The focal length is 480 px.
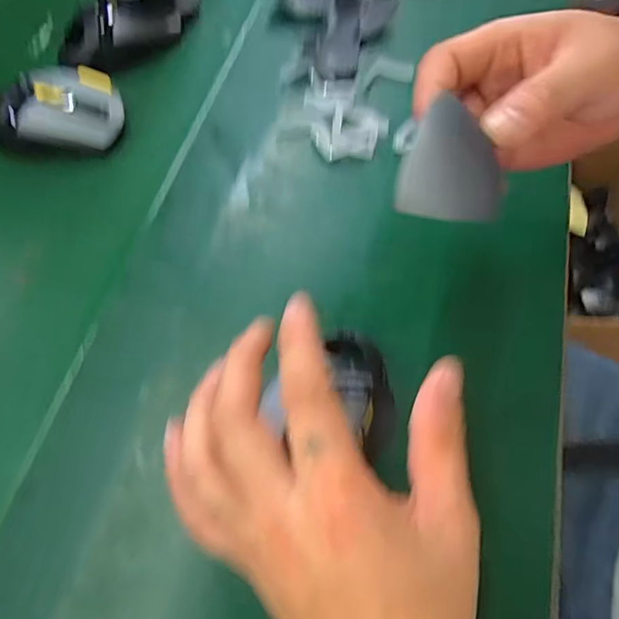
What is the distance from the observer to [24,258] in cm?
78.5

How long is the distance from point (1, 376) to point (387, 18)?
74.3 centimetres

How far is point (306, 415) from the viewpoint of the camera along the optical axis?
188mm

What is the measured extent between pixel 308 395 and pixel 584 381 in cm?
35.4

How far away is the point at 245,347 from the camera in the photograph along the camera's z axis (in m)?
0.221

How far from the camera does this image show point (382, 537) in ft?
0.578

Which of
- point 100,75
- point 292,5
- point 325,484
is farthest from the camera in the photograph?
point 292,5

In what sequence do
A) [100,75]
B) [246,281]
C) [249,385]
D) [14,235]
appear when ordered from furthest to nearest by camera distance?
[14,235]
[100,75]
[246,281]
[249,385]

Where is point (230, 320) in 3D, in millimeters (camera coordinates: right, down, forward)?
(-56, 8, 336)

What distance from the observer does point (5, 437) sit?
0.727 m

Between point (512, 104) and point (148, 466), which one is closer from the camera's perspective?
point (512, 104)

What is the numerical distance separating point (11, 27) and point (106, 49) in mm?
335

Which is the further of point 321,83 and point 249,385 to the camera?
point 321,83

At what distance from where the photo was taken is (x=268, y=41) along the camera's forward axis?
1.565ft

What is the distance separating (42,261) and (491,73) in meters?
0.771

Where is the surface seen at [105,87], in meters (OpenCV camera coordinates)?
(-0.168, -0.182, 0.395)

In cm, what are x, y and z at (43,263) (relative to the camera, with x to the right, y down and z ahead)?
(-44.7, -7.7, 80.0)

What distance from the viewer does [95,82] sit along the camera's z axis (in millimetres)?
392

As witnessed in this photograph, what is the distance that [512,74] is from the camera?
0.253 metres

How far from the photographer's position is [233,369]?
21.3 cm

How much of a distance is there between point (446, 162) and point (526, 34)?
0.274ft

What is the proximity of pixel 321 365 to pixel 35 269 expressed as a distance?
0.760m
